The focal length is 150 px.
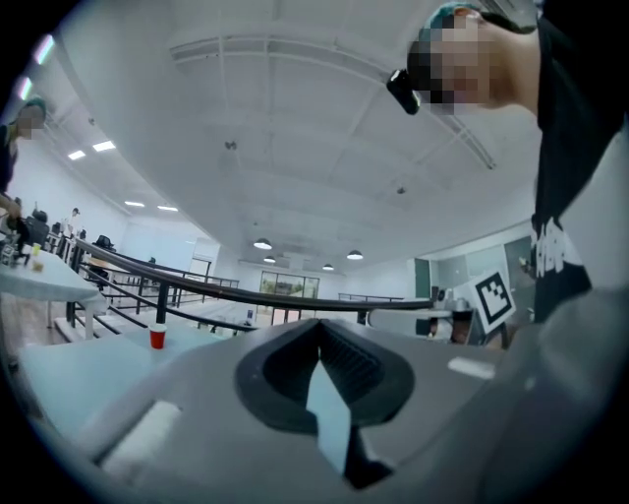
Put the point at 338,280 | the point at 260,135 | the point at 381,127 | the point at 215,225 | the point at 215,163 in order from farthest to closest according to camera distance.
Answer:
the point at 338,280 > the point at 215,225 > the point at 215,163 > the point at 260,135 > the point at 381,127

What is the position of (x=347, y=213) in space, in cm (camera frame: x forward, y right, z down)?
(512.3, 108.9, -126.1)

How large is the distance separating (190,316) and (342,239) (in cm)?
681.0

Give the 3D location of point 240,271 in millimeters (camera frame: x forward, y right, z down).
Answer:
(7423, -4122, 1222)

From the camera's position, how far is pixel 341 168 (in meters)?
3.325

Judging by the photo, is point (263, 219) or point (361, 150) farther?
point (263, 219)

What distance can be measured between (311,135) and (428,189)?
11.085ft

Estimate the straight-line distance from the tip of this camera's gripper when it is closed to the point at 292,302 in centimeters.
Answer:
87.6

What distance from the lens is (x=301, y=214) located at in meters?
5.448

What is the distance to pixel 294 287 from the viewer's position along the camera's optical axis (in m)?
7.638

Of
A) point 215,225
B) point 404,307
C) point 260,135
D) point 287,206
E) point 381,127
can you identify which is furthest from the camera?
point 287,206

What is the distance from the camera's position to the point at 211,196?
3.431 m

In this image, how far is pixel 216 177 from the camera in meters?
3.343

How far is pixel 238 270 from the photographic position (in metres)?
7.388

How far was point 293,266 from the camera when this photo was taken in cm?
743.0

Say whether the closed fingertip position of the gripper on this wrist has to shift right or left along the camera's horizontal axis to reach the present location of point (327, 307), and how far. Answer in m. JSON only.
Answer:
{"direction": "right", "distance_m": 0.067}

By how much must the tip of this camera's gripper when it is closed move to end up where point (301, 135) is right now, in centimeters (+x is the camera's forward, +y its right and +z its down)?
(239.5, -31.5, -229.2)

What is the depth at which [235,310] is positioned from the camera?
24.852ft

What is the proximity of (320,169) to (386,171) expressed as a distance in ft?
5.310

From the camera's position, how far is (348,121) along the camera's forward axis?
2.137m

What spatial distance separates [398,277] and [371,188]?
3.514 meters

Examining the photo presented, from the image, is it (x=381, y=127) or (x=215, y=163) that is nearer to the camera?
(x=381, y=127)

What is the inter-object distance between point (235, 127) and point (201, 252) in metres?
4.931

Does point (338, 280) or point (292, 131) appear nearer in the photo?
point (292, 131)

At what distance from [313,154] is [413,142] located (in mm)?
2126

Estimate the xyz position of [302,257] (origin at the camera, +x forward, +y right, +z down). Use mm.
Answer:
(7651, -757, 460)

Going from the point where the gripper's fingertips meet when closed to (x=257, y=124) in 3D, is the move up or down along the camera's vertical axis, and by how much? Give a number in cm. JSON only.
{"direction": "up", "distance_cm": 243.8}
